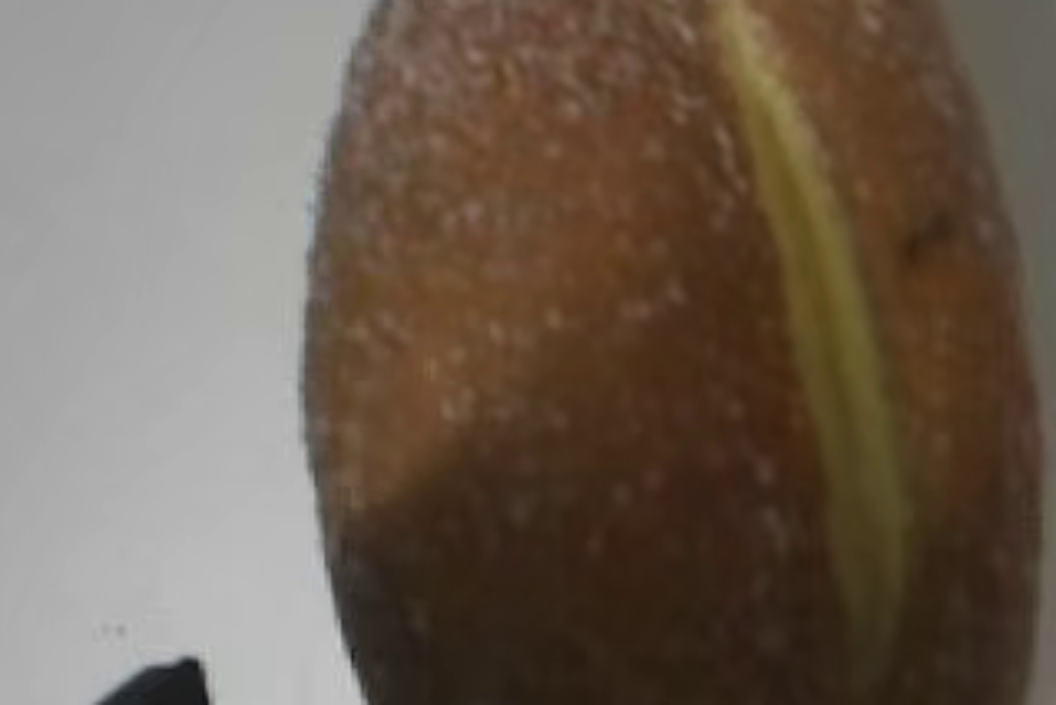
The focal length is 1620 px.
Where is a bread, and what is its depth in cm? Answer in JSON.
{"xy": [673, 369], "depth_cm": 11.9}
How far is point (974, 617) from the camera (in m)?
0.131
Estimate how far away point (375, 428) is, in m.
0.127
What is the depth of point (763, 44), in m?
0.121
